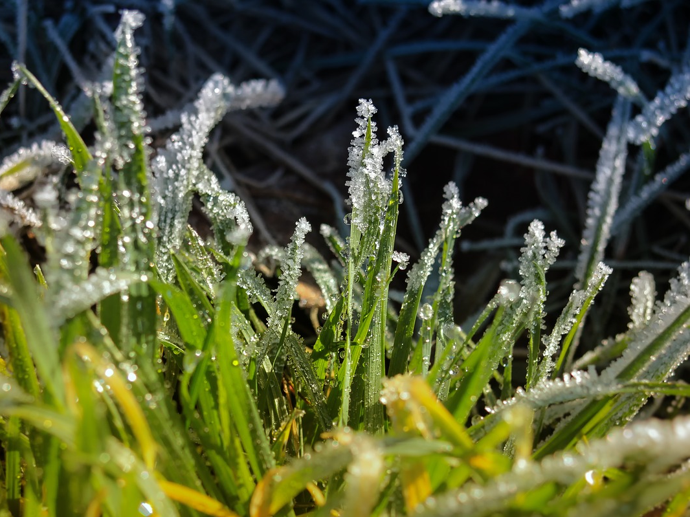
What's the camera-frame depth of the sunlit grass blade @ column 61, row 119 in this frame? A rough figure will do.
12 cm
